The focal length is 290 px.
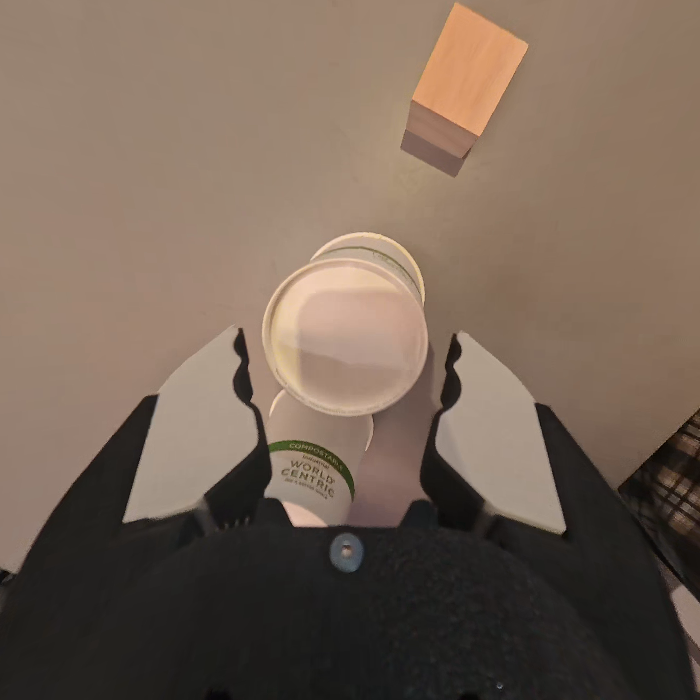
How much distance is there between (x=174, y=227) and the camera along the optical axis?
0.211 m

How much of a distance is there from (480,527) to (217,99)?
0.254m

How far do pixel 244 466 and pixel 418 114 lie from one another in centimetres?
18.3

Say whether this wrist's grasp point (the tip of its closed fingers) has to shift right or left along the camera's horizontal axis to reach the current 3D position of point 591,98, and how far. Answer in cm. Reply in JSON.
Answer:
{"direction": "right", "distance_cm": 13.6}

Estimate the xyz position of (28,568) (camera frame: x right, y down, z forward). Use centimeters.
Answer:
(-5.3, 3.6, 4.9)

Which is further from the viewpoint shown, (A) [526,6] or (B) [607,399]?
(B) [607,399]

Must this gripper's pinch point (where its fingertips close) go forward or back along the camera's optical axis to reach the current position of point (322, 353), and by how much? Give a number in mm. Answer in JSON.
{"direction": "back", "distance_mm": 28}

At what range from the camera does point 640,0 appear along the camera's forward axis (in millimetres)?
150

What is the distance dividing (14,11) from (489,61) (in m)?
0.282

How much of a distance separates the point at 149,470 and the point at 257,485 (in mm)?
24

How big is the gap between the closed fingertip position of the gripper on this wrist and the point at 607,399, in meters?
0.214

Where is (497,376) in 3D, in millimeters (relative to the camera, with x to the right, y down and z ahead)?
(48, 9, 96)

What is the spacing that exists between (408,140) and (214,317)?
183 millimetres

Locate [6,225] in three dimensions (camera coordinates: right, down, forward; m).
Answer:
(-0.261, -0.095, 0.223)

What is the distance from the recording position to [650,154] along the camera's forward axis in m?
0.170

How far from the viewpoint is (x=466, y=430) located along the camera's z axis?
76 mm

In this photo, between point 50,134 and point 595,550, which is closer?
point 595,550

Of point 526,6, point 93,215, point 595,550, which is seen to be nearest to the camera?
point 595,550

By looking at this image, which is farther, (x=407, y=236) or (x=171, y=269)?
(x=171, y=269)

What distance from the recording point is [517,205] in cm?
18.5

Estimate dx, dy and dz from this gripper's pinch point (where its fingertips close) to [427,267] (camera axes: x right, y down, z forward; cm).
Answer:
(5.4, -4.7, 5.9)

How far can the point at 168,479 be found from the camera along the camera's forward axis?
0.063 metres

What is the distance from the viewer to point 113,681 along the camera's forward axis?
0.037 m

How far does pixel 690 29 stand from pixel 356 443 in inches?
11.51

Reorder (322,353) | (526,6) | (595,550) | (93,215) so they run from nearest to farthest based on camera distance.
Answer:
(595,550)
(322,353)
(526,6)
(93,215)

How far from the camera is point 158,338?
241mm

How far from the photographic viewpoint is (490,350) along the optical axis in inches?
8.55
